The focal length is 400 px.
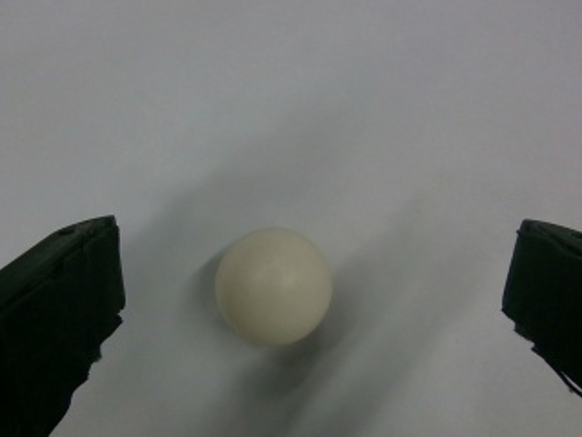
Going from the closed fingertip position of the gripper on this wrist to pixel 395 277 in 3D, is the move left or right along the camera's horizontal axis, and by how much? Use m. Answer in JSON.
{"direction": "right", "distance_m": 0.037}

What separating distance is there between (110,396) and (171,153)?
10.3 centimetres

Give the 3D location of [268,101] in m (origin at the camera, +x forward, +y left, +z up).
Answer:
(0.193, 0.011, 0.057)

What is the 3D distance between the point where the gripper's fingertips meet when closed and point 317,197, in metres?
0.064

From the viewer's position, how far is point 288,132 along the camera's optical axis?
18.7cm

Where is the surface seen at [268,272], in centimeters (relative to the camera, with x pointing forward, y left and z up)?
(12.4, 0.7, -1.7)

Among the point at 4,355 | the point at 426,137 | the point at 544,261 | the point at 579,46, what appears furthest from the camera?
the point at 579,46

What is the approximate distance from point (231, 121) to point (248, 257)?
0.086 metres

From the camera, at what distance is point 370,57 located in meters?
0.205

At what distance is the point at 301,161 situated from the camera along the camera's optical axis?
181 millimetres

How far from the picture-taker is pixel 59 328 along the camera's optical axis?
66 mm

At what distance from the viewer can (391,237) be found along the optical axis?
17.0 centimetres

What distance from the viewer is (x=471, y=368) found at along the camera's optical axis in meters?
0.152

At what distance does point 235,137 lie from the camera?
0.605 feet

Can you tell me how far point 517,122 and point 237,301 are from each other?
16.0 centimetres

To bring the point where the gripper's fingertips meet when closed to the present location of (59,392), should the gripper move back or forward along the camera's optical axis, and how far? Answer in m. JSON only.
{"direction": "back", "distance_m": 0.048}

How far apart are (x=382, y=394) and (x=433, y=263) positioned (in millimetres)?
56

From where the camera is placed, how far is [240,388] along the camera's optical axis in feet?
0.478

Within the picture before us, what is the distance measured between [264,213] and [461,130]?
0.103 metres

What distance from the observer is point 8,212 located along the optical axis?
0.548ft

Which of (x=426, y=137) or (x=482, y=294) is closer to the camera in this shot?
(x=482, y=294)

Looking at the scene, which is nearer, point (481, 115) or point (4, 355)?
point (4, 355)

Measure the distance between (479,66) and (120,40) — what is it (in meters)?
0.186

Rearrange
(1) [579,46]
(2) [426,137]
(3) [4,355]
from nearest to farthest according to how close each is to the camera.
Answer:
(3) [4,355], (2) [426,137], (1) [579,46]

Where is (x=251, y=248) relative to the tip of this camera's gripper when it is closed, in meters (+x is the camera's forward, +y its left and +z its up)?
(0.015, 0.018, -0.002)

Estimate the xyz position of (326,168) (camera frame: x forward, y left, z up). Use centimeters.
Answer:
(18.0, -1.6, 2.3)
